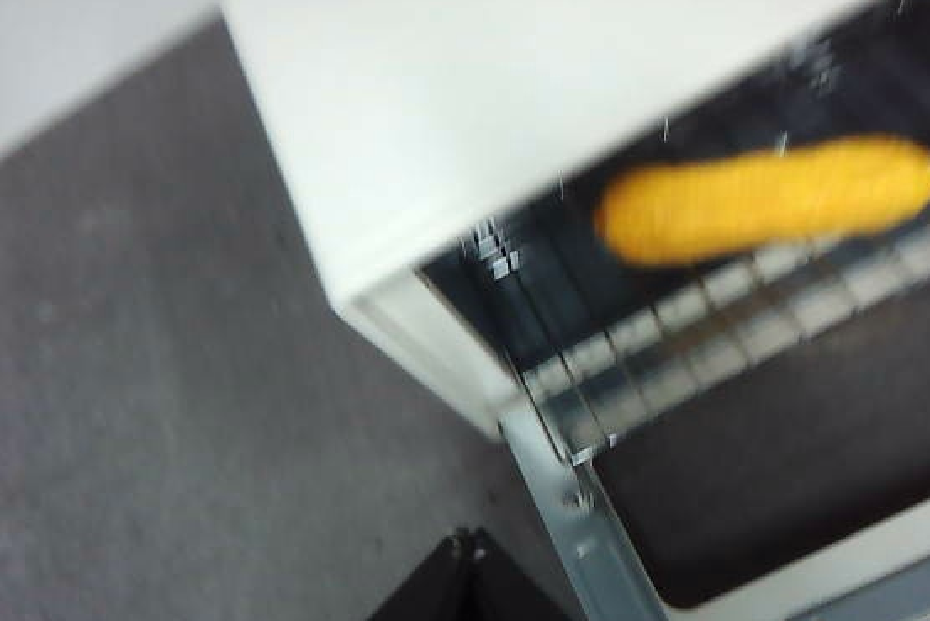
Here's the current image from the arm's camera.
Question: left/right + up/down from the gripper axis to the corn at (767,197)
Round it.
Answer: right: 11 centimetres, then up: 4 centimetres

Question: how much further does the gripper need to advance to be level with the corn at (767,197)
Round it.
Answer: 20 centimetres

